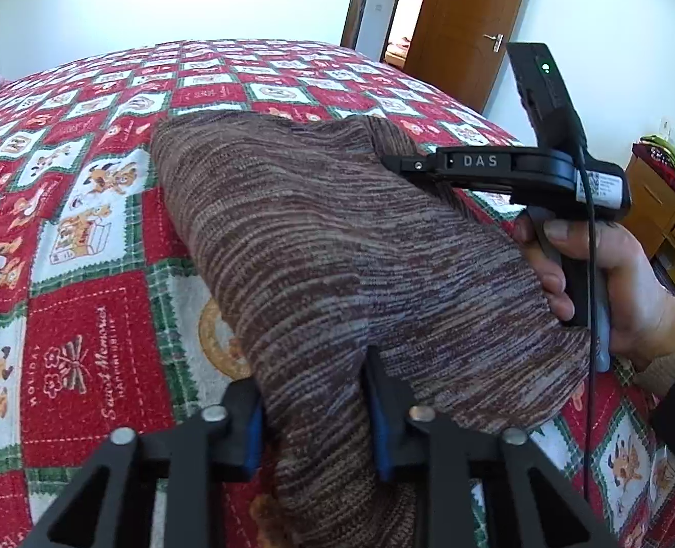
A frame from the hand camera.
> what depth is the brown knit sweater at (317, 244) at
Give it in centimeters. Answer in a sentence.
In this image, the depth of the brown knit sweater at (317, 244) is roughly 11.5 centimetres.
